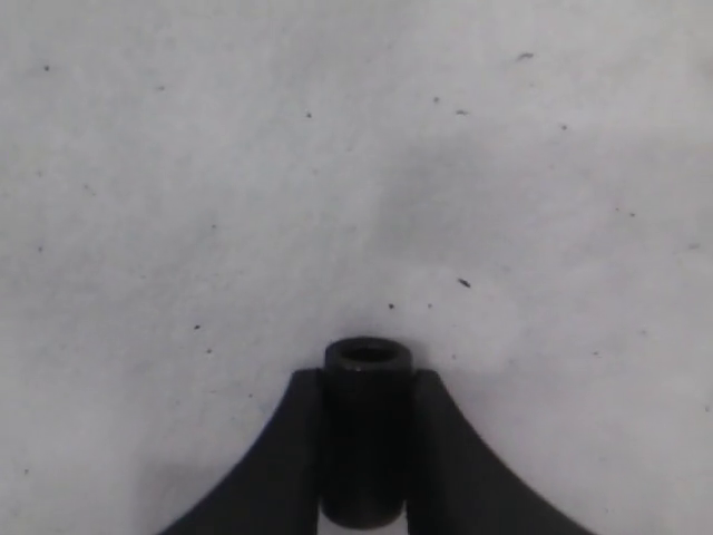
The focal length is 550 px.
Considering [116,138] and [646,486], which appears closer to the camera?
[116,138]

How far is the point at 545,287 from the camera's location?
118 mm

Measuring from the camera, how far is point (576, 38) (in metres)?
0.11

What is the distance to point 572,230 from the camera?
4.55 inches

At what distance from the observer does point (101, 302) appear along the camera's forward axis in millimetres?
115

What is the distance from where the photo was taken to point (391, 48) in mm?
106

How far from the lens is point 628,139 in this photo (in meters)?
0.11

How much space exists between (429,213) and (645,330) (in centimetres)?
5.5

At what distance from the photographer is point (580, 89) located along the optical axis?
0.358 feet

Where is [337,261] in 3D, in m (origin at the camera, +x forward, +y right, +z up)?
(0.115, -0.005, -0.004)

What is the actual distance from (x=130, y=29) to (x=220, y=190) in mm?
34

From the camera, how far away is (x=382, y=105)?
0.11 meters

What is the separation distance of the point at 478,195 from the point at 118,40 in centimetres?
7.6

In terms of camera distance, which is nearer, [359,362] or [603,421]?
[359,362]

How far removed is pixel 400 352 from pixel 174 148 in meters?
0.06

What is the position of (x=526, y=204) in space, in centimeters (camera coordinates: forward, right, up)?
(11.4, 3.4, 0.8)

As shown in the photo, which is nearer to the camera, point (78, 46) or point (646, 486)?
point (78, 46)
